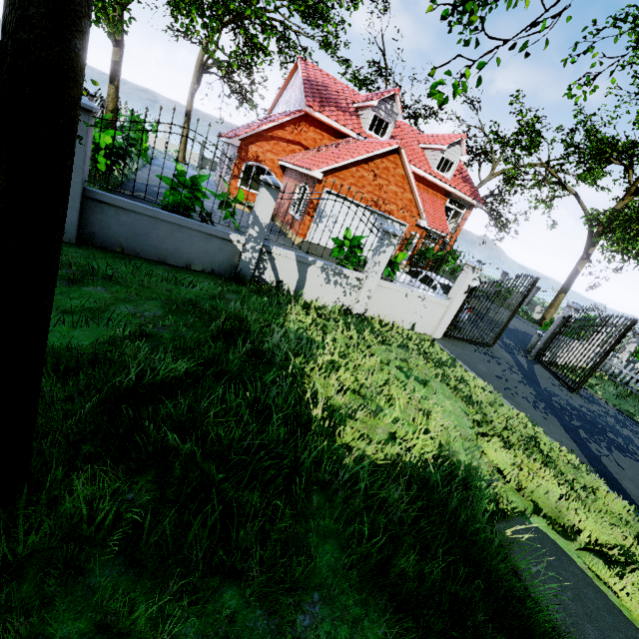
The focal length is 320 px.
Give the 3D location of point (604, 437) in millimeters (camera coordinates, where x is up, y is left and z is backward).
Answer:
(-3049, -7347, -8234)

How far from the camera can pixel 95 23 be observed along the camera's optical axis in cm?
380

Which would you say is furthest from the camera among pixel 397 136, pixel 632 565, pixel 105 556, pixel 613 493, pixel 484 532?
pixel 397 136

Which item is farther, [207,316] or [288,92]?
[288,92]

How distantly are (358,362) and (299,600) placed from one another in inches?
154

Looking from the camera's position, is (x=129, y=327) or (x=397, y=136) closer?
(x=129, y=327)

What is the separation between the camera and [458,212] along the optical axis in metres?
26.3

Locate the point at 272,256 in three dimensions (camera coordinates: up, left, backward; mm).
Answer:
(1471, 1101, -7414)

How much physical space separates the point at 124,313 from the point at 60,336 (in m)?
0.93

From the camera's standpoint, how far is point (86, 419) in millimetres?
2645

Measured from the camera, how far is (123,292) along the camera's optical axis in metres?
4.79

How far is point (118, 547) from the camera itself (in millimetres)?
2049

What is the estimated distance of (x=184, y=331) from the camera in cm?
457

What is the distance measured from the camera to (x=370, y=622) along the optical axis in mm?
2170

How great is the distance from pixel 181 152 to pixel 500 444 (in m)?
32.0

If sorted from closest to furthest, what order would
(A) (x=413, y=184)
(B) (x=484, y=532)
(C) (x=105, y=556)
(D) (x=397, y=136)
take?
(C) (x=105, y=556), (B) (x=484, y=532), (A) (x=413, y=184), (D) (x=397, y=136)

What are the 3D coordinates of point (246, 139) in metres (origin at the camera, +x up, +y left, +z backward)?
(10.06, 4.10, -17.84)

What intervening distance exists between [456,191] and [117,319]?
24663mm

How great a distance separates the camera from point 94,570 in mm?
1930

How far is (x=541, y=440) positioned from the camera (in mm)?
6434

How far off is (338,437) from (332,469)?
0.52 metres

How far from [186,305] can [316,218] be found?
11.4m

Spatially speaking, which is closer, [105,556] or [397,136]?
[105,556]
